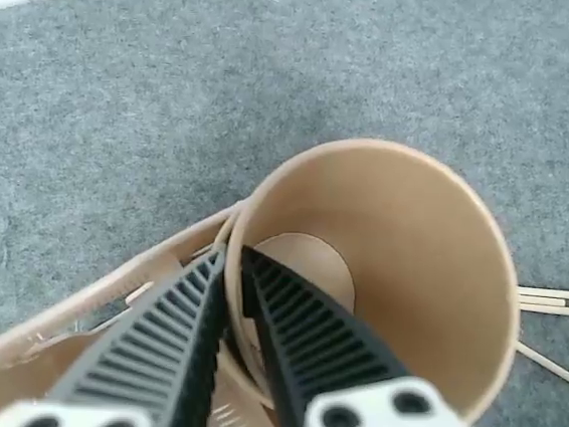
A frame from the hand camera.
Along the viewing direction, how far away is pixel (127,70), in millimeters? The camera is 324 mm from pixel (127,70).
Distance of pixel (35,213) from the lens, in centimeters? The depth is 28.5 cm.
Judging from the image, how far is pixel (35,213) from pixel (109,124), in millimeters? I get 75 mm.
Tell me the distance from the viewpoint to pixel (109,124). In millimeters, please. 310 mm, roughly.
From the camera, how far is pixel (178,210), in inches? Its depth is about 11.7 in.
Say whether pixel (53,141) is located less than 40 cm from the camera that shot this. Yep
